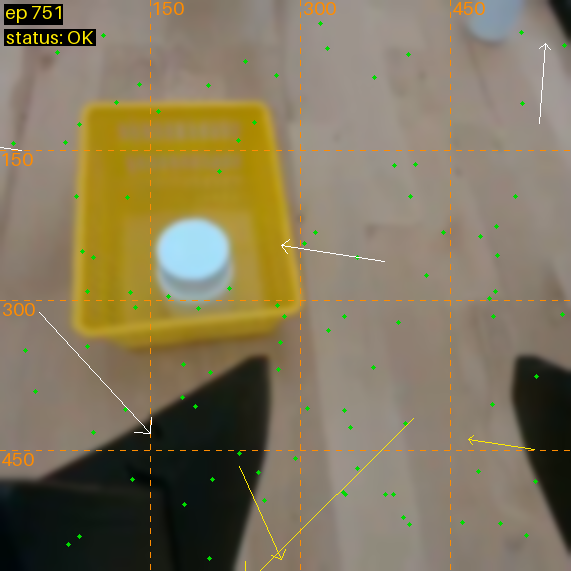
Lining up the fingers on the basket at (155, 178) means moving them 0.134 m to the left and 0.003 m up.
